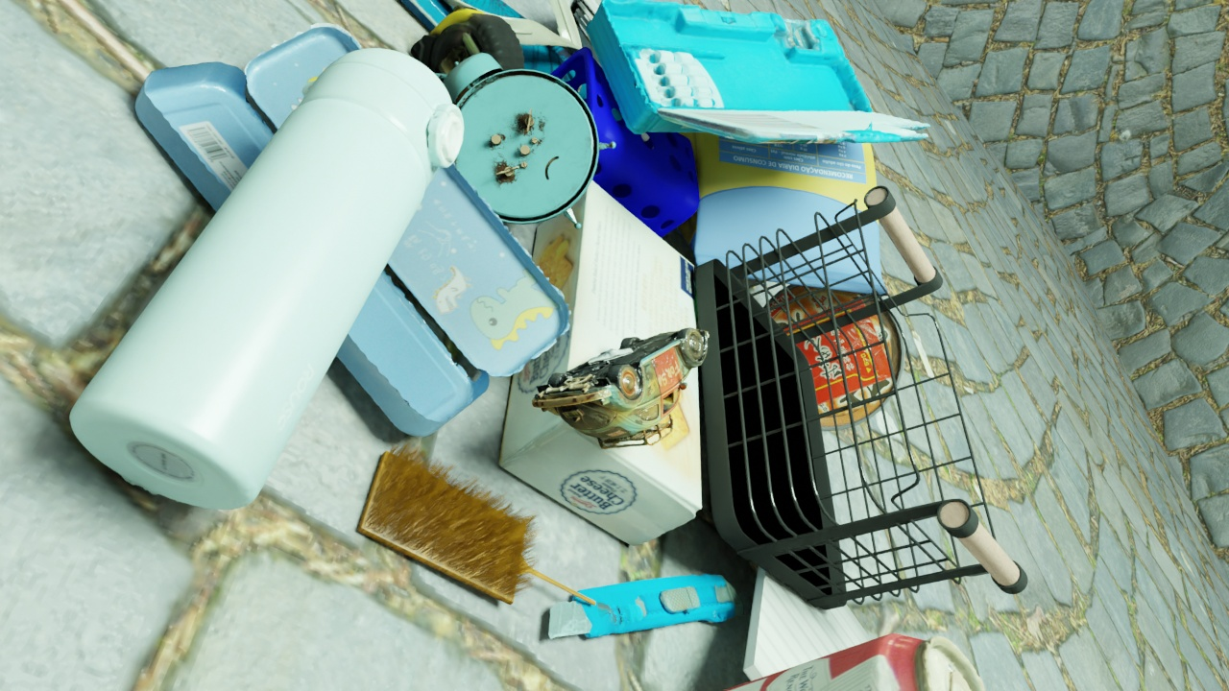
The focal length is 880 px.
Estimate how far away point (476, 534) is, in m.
0.403
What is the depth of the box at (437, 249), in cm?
43.8
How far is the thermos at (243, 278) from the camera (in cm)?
35.4
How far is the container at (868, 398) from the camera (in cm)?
56.6
